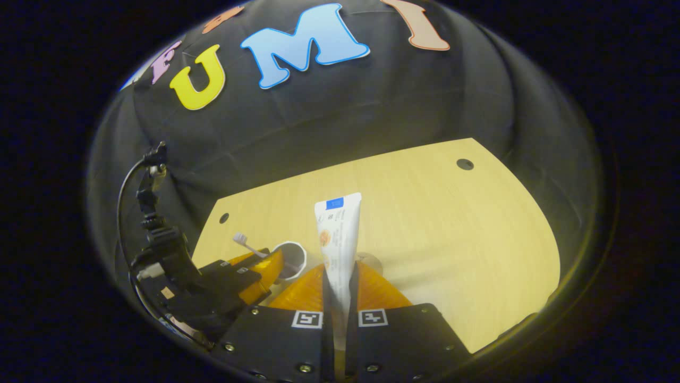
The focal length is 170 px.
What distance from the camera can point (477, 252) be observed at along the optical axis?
0.23 metres

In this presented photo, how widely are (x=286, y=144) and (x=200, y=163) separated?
48.6cm

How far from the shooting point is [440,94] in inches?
15.29

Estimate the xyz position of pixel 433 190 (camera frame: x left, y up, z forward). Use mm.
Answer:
(-230, 18, 377)

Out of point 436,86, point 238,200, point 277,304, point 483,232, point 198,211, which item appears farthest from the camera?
point 198,211

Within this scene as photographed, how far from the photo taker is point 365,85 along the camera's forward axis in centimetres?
39.5

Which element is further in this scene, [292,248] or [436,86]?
[436,86]

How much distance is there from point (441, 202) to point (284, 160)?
55.0cm

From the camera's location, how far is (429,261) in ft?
0.86

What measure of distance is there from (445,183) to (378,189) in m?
0.18

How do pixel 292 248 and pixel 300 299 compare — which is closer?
pixel 300 299

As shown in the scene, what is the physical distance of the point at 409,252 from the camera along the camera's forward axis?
29.0 cm

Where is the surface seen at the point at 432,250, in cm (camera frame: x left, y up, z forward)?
(-17.3, -11.6, 27.5)

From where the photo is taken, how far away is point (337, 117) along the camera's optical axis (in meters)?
0.48

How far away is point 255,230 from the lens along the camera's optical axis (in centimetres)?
46.8

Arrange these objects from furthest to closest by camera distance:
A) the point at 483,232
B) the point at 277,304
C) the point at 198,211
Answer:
the point at 198,211 → the point at 483,232 → the point at 277,304

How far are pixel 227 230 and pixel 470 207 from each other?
2.411 ft

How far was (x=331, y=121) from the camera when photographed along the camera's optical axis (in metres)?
0.49

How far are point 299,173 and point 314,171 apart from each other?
81 millimetres

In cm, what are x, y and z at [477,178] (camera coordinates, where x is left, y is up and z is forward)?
(-36.3, 5.5, 34.5)

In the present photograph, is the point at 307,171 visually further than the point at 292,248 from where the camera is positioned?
Yes

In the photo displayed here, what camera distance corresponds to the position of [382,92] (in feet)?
1.34

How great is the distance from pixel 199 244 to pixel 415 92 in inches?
39.64
